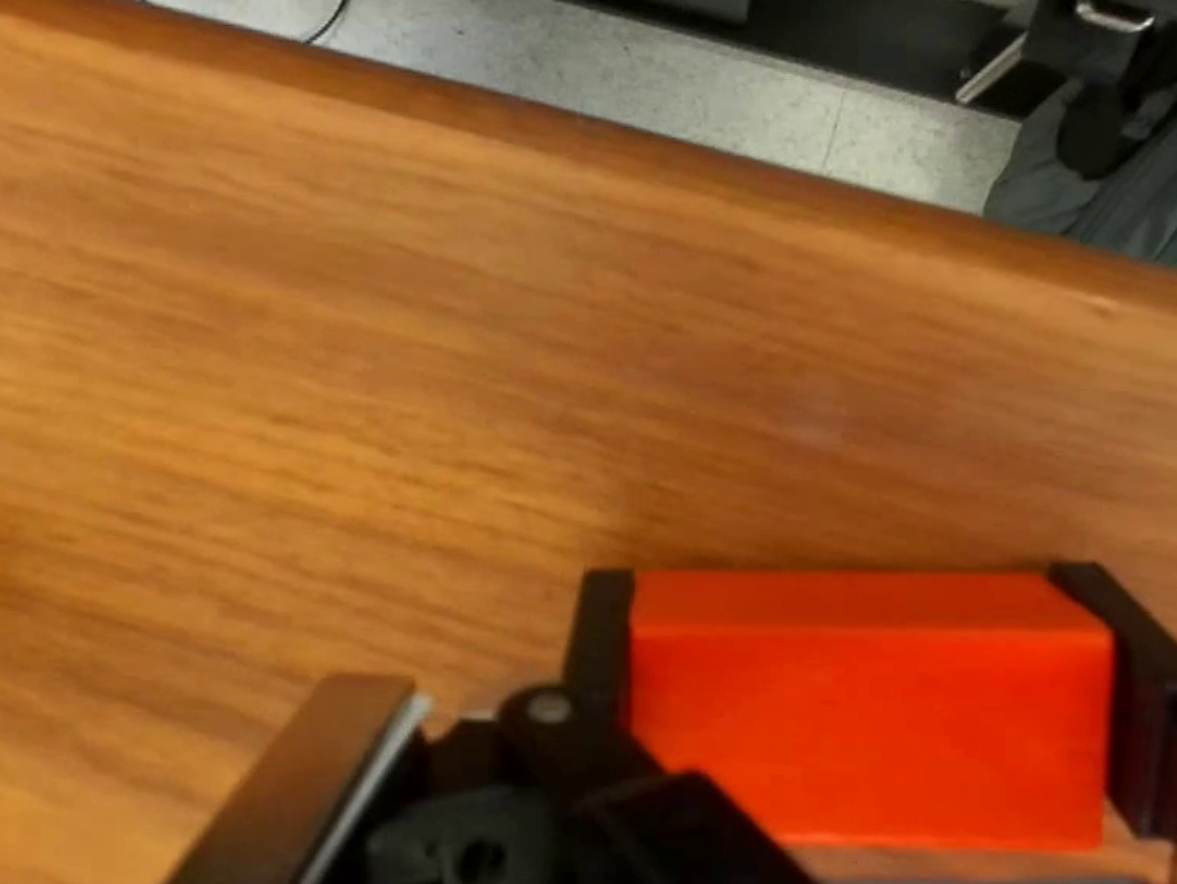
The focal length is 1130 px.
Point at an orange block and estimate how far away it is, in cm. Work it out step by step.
Location: (876, 734)
Opposite edges: (869, 845), (872, 571)
Apparent size = √((872 - 869)² + (845 - 571)²) = 274 px
Physical size ≈ 3.8 cm
Distance from the camera = focal length × physical size / apparent size = 1130 × 3.8 / 274 = 15.7 cm
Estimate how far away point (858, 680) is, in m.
0.15
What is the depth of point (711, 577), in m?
0.17
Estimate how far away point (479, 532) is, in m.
0.18
